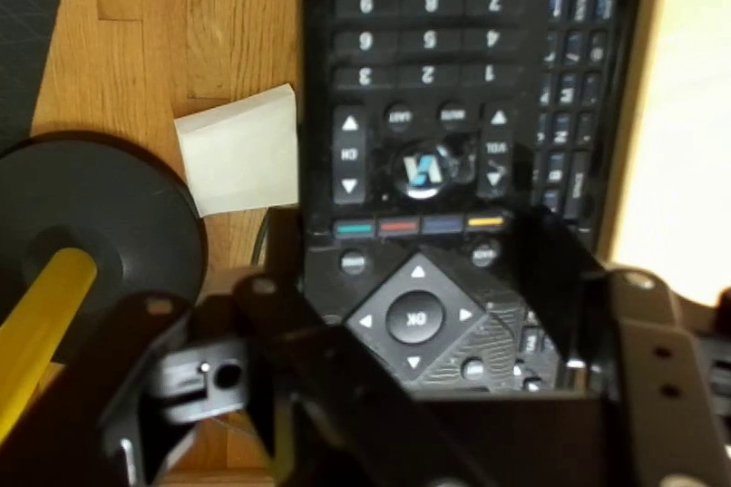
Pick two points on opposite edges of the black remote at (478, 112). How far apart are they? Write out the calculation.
True size ≈ 7.7 cm
Edges: (304, 112), (620, 113)
Size in pixels = sqrt((620 - 304)^2 + (113 - 112)^2) = 316 px
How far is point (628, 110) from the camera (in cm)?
16.1
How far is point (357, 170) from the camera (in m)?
0.150
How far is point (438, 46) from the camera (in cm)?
14.4
